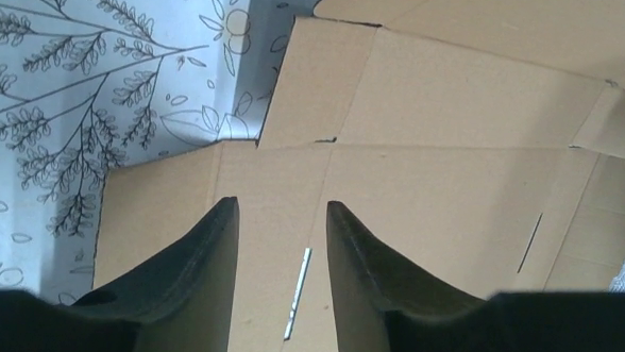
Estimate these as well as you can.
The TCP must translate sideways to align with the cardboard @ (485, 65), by 11.2cm to the right.
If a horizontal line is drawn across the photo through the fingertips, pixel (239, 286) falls below it.
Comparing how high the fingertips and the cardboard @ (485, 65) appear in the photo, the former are lower.
